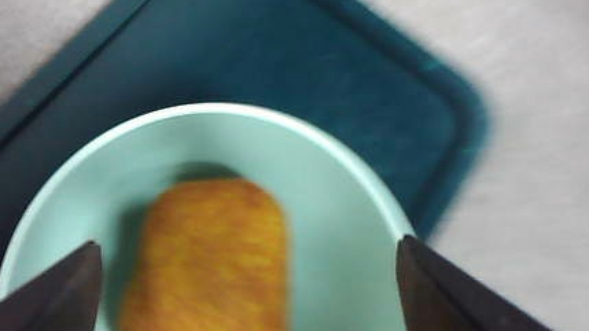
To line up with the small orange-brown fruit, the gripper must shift left.
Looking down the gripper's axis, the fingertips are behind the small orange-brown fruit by 5 cm.
